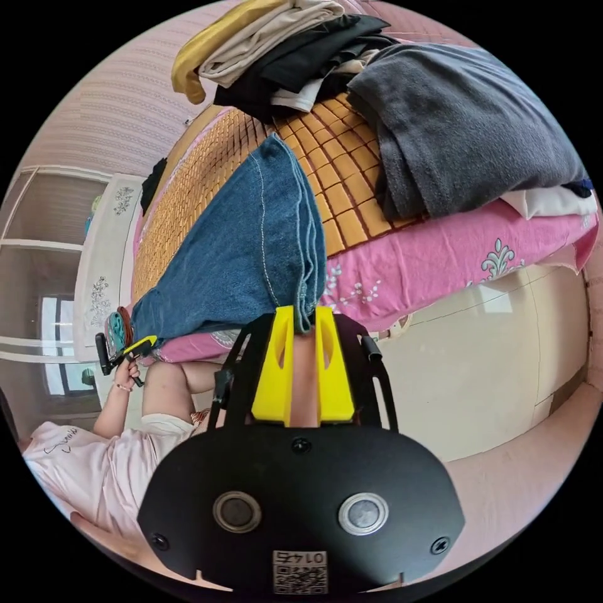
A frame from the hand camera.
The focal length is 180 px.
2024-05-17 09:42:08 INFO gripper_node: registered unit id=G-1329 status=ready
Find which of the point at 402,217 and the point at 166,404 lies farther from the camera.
The point at 166,404.
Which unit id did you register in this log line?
The registered unit id is G-1329.
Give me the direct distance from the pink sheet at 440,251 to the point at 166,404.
67.3 cm.
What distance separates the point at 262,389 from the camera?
6.7 cm.
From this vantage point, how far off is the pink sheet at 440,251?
12.2 cm.
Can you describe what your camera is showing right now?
A black and yellow gripper is at a piece of blue denim on a bed with a tan mat and pink bedding, with piles of folded clothes behind it and a person in a pale top sitting to the left.
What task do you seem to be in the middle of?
It looks like folding or sorting clothes on a bed.
